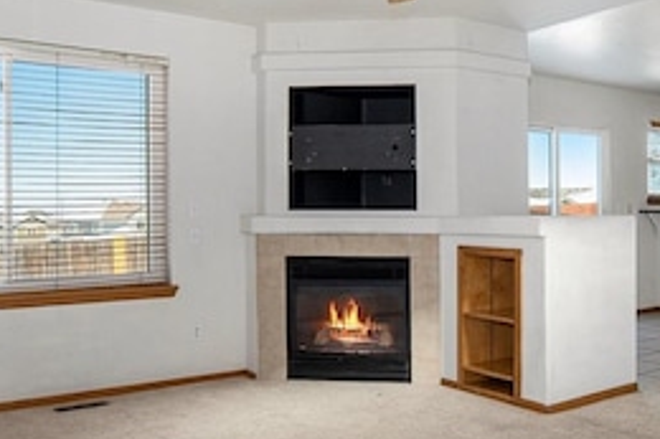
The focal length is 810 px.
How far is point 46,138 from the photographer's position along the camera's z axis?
5245 millimetres

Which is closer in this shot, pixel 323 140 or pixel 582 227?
pixel 582 227

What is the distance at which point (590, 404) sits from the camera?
4.57m

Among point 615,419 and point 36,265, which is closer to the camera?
point 615,419

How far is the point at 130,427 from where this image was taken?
454 cm

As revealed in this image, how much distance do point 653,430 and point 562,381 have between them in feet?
2.14

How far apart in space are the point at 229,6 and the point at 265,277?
178cm

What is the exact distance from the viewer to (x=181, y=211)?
18.4ft

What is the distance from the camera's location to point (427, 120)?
5.36 meters

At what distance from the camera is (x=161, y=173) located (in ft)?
18.3

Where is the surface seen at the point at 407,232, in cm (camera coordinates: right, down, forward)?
(53, 8, 532)

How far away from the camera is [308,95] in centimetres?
571

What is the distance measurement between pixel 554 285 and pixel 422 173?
4.28ft

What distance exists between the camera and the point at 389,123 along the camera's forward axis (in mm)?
5660

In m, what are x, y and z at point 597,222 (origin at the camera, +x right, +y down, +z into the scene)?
(1.65, 0.02, 4.77)

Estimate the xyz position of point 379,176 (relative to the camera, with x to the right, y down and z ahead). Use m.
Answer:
(0.37, -0.31, 5.75)

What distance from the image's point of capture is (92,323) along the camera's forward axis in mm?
5342

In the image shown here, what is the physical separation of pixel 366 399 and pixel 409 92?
81.2 inches

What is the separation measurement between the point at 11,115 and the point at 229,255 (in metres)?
1.58

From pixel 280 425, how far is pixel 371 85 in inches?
91.0
